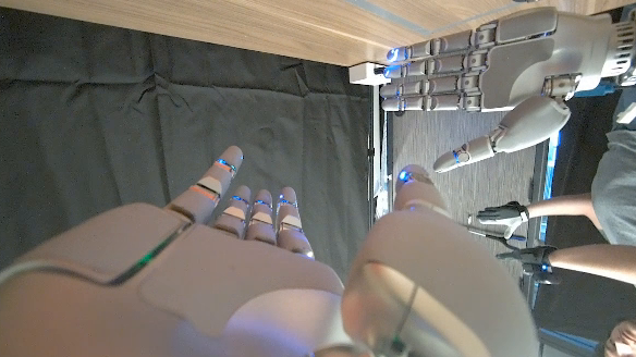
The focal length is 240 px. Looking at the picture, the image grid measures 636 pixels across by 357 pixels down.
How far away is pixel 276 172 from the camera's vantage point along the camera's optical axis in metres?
0.732

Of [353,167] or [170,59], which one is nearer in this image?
[170,59]

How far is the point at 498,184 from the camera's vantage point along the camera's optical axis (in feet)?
5.164

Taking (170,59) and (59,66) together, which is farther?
(170,59)

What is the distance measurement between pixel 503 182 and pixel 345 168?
4.016 feet

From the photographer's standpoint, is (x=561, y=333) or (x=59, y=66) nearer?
(x=59, y=66)

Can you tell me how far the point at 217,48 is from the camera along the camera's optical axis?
0.555 metres

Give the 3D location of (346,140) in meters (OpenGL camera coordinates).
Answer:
(0.107, 0.130, -0.915)

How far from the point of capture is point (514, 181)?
1.521m

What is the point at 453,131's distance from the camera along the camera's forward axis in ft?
5.560

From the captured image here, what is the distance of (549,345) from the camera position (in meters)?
1.479

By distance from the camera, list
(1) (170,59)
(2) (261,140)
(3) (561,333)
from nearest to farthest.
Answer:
(1) (170,59)
(2) (261,140)
(3) (561,333)

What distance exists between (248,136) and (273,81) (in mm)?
160

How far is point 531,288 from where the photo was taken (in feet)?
5.045

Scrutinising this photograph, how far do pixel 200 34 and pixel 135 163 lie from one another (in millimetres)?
281

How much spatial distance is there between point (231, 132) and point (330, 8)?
0.370 m

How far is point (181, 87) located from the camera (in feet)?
1.718

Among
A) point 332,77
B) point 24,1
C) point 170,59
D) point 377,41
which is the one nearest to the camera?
point 24,1

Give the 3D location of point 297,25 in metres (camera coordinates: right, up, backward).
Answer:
(-0.037, 0.250, -0.430)

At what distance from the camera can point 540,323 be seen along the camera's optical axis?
1.527m

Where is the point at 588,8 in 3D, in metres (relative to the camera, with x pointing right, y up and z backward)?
(0.517, 0.301, -0.486)

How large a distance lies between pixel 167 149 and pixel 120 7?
0.269 meters

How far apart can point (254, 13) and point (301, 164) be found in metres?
0.461
